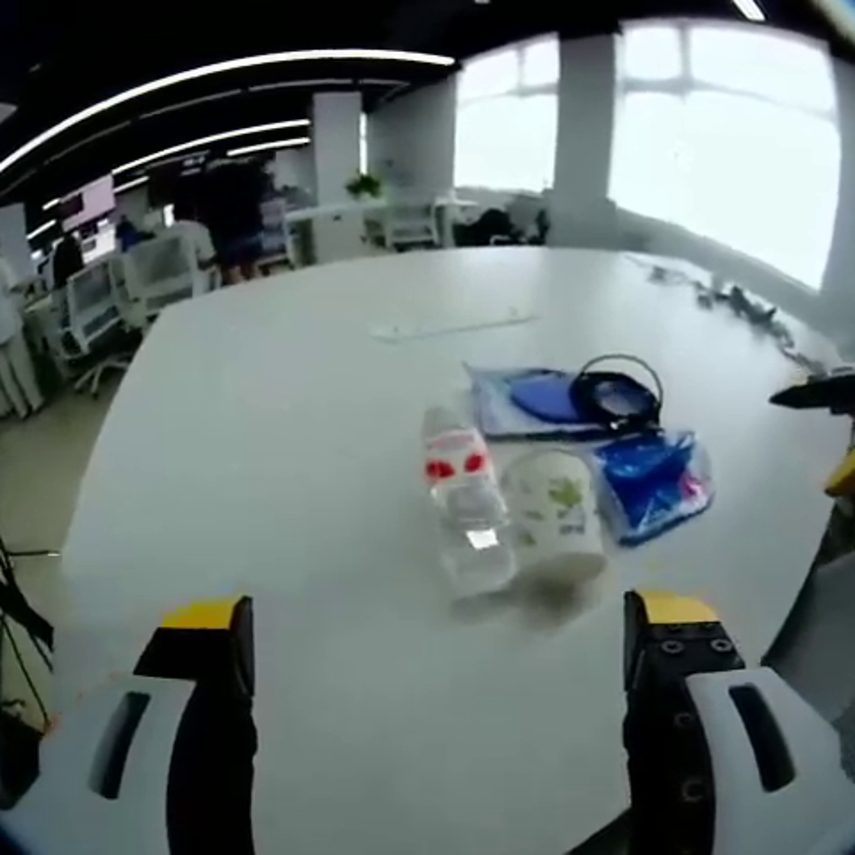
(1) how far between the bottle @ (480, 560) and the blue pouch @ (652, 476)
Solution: 7.3 in
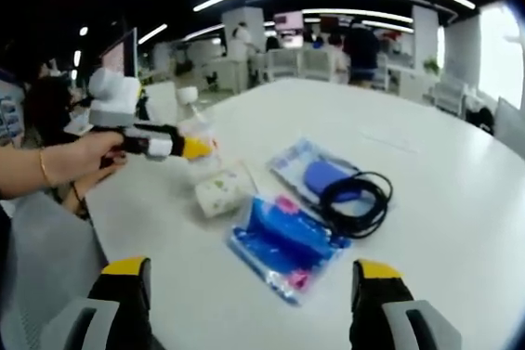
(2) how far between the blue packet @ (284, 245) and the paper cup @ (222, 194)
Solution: 4.1 in
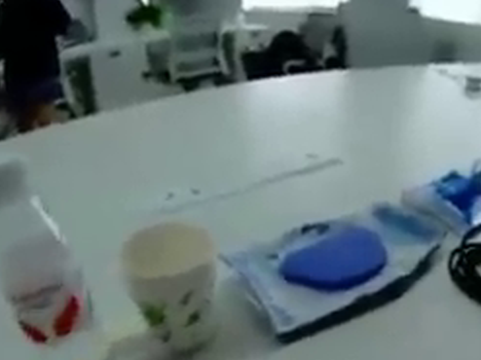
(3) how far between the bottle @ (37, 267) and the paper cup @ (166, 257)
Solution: 4.4 in
